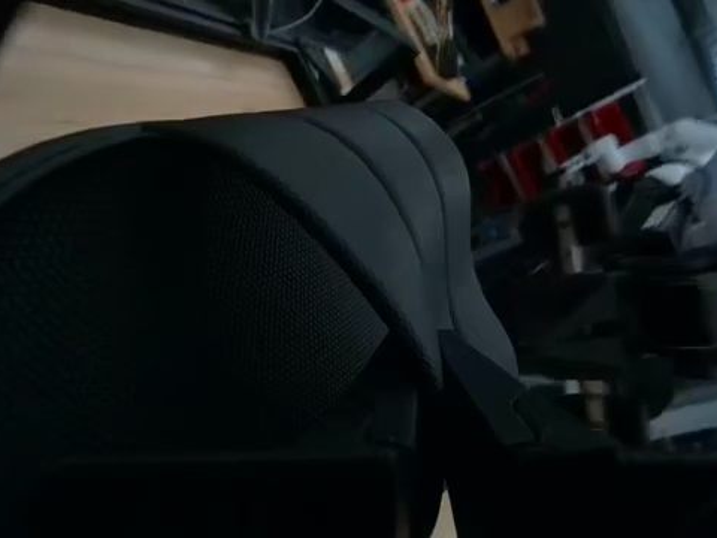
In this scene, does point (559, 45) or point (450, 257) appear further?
point (559, 45)

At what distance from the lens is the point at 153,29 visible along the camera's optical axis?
0.388 m

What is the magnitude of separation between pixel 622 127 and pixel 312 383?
154.90 inches

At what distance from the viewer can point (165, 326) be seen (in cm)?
11.7

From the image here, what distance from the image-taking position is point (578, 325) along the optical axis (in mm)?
313

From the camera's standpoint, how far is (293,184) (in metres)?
0.079

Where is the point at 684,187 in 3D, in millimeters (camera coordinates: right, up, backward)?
(368, 92, -526)

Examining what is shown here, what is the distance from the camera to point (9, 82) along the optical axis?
26.7cm

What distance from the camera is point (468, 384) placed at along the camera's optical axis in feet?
0.251

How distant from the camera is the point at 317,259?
12.0 centimetres

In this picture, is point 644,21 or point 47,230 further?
point 644,21

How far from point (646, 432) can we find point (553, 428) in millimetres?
320

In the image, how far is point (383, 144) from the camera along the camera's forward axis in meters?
0.113

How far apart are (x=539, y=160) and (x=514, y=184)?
0.245m

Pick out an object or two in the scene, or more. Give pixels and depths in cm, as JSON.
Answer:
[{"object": "strap", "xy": [272, 254], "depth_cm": 11.9}]

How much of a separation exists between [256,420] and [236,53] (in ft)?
1.480

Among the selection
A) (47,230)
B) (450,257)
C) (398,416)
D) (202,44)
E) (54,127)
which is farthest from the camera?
(202,44)

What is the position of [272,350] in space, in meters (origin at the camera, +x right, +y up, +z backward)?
(-0.021, -0.020, -0.119)
